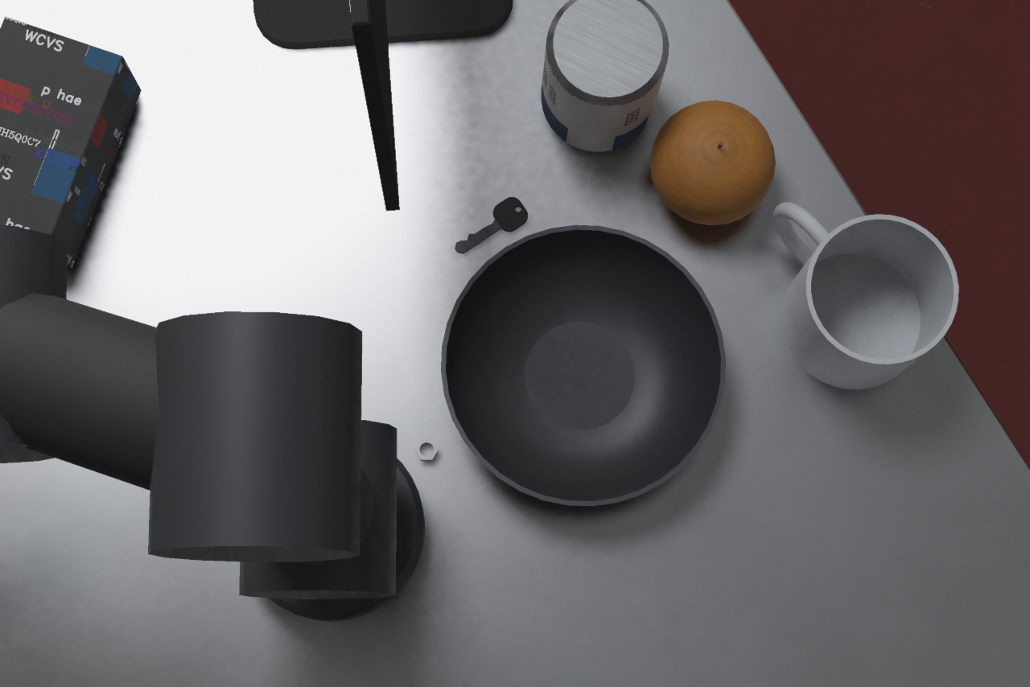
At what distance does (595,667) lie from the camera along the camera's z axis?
1.259 meters

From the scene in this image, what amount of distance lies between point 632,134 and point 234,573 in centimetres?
37.4

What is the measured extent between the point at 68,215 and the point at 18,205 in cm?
3.3

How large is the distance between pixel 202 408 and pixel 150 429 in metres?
0.032

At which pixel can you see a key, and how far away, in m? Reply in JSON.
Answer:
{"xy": [500, 221], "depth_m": 1.306}

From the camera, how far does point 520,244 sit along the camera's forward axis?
49.50 inches

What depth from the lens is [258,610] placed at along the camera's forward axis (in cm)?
126.2

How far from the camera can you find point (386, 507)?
114.4cm

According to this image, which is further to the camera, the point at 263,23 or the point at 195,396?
the point at 263,23

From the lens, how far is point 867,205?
2.116 m

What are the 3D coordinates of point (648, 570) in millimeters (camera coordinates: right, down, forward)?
(83, 142, 1271)

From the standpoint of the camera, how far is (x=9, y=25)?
125.2 cm

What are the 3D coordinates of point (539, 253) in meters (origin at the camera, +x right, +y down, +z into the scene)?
(0.015, -0.056, 1.276)

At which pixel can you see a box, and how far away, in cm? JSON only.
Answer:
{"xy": [58, 129], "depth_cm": 124.0}

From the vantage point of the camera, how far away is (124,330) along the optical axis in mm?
872

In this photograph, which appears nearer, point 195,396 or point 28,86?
point 195,396

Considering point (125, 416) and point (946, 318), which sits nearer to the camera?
point (125, 416)

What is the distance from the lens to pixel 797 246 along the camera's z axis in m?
1.281

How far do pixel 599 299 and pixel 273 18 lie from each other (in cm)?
28.1
